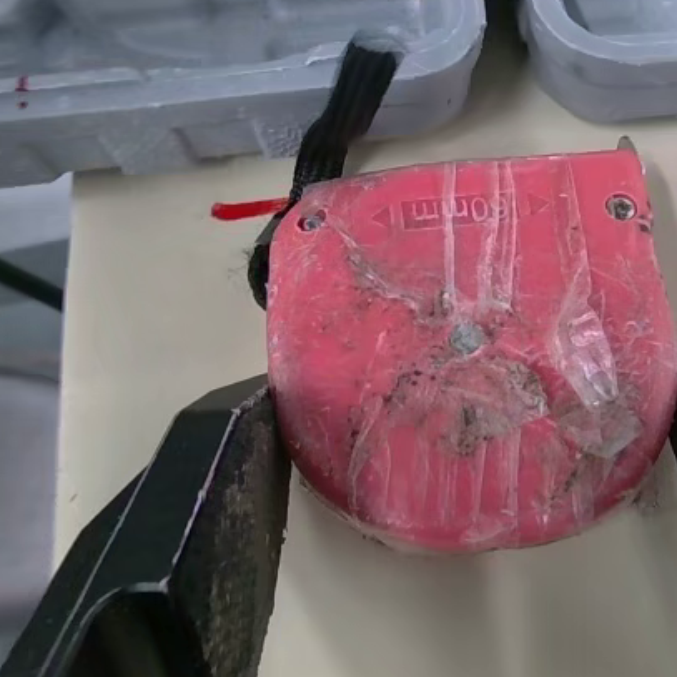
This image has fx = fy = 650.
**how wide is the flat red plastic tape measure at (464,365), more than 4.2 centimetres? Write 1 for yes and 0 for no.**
1

